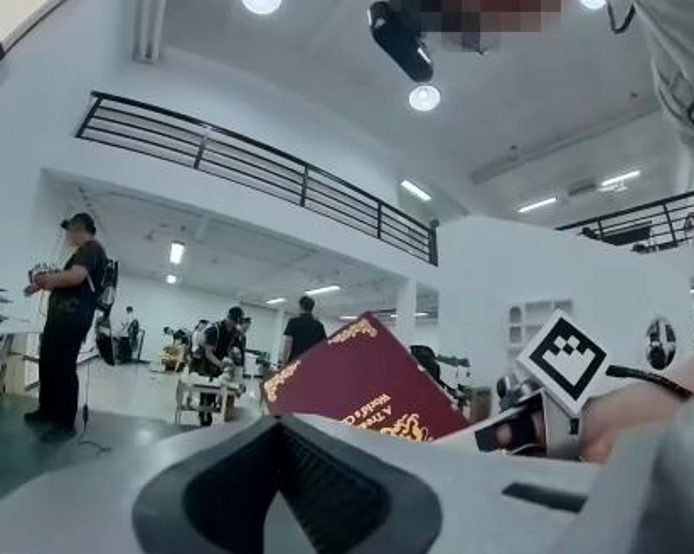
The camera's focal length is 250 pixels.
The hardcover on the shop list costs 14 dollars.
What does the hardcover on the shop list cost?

The hardcover costs 14 dollars.

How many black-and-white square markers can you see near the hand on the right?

There is one black-and-white square marker near the hand.

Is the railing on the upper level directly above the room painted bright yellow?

No, the railing on the upper level is black.

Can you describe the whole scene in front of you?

I'm in a large white indoor space with an upper level behind railings and bright ceiling lights. Several people in dark clothes are standing or working around the room, some of them near tables. Close to my gripper there's a dark red item with gold lettering, and on the right a hand is by a device carrying a patterned square marker.

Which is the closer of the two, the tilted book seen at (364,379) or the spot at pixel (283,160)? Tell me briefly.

I'd say the tilted book seen at (364,379).

